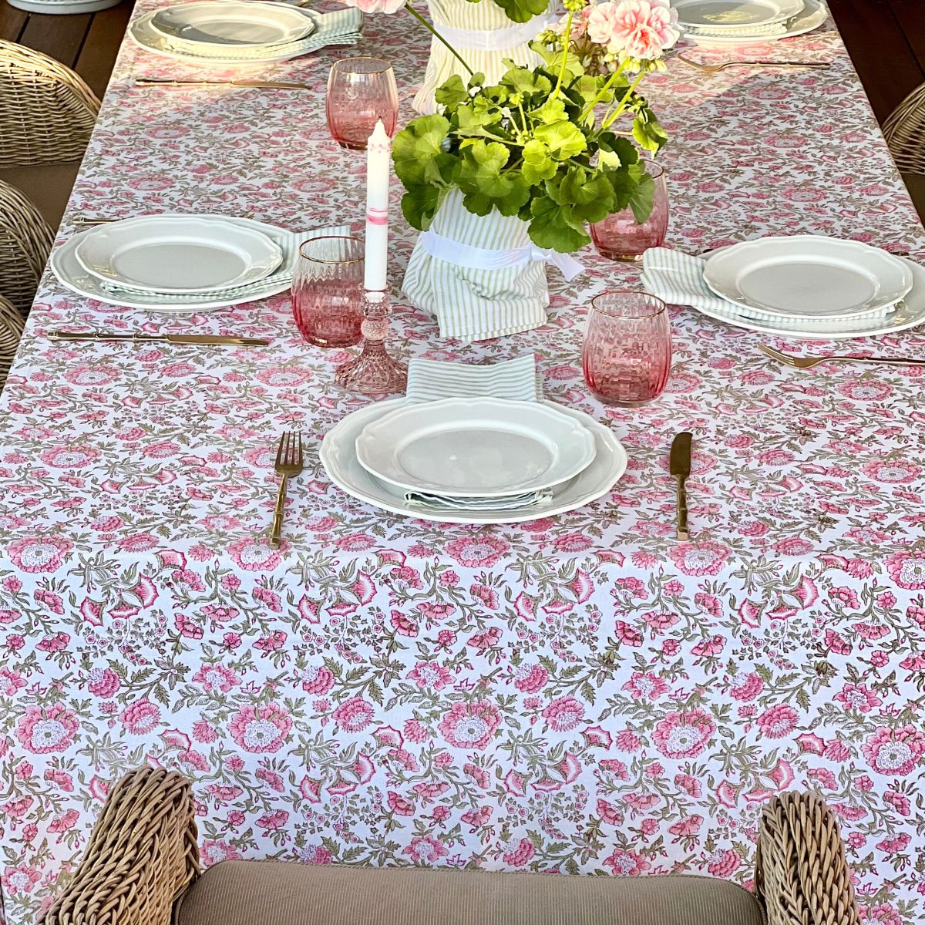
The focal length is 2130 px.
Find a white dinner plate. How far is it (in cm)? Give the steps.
Position in the image: (395, 503)
Endpoints: (323, 464), (617, 478)
Size in pixels = √((617 − 323)² + (478 − 464)²) = 294 px
Actual size ≈ 26.8 cm
Distance from the camera = focal length × actual size ÷ size in pixels = 2130 × 26.8 ÷ 294 = 194.2 cm
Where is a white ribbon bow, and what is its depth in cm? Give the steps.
Position in the image: (495, 256)
Endpoints: (421, 243), (583, 267)
Size in pixels = √((583 − 421)² + (267 − 243)²) = 164 px
Actual size ≈ 17.0 cm
Distance from the camera = focal length × actual size ÷ size in pixels = 2130 × 17.0 ÷ 164 = 220.8 cm
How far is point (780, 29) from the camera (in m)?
2.98
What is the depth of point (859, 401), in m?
2.09
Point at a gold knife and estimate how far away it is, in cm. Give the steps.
Position in the image: (161, 337)
Endpoints: (46, 334), (268, 342)
Size in pixels = √((268 − 46)² + (342 − 334)²) = 222 px
Actual size ≈ 22.4 cm
Distance from the camera = focal length × actual size ÷ size in pixels = 2130 × 22.4 ÷ 222 = 214.9 cm
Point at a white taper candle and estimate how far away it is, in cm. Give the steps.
Position in the image: (376, 208)
Endpoints: (375, 290), (380, 119)
Size in pixels = √((380 − 375)² + (290 − 119)²) = 171 px
Actual size ≈ 16.2 cm
Distance from the camera = focal length × actual size ÷ size in pixels = 2130 × 16.2 ÷ 171 = 201.8 cm
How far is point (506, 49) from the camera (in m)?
2.46
